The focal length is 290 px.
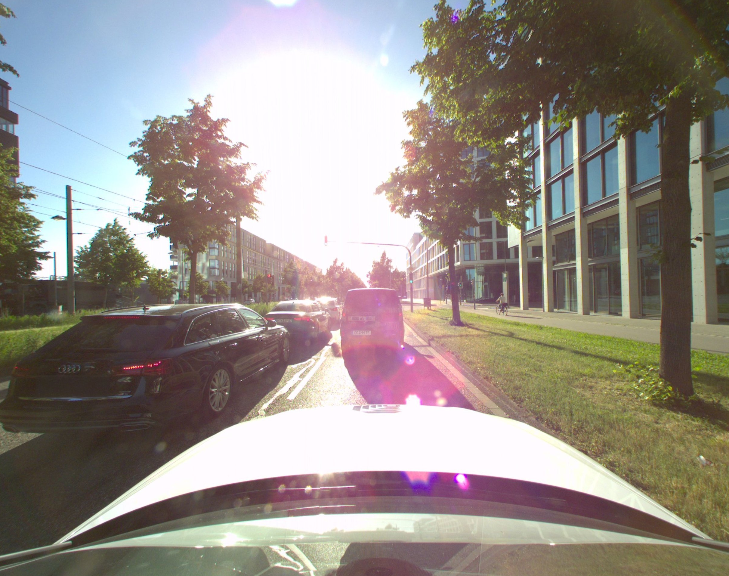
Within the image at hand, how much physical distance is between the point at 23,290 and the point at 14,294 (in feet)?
6.13

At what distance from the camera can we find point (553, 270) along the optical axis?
78.5ft

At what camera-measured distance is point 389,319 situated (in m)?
7.68

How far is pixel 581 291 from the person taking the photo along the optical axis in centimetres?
2001

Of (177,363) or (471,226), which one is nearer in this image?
(177,363)

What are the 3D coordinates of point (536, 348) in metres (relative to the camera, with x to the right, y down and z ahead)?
(4.44, 1.53, 7.31)

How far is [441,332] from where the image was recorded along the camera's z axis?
10.3 metres

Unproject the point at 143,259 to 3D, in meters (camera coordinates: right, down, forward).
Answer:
(-18.16, -2.31, 24.70)

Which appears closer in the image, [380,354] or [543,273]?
[380,354]

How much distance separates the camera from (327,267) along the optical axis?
233ft

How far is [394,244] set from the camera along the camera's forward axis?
2362 centimetres

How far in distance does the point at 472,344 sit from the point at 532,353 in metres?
1.53

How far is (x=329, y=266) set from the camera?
69.9m

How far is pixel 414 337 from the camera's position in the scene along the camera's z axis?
1086 centimetres

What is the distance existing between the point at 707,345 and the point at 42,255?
4238 centimetres

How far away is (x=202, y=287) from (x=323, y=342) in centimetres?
5028

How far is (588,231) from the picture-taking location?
19897mm

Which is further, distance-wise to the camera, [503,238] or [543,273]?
[503,238]

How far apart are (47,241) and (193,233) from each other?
2518 centimetres

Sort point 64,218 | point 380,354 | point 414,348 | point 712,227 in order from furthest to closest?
point 64,218 → point 712,227 → point 414,348 → point 380,354

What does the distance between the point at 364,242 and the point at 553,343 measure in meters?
17.4

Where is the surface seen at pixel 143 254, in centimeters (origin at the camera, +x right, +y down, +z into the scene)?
(-1830, -270, 2491)

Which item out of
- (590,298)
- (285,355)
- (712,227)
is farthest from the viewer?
(590,298)
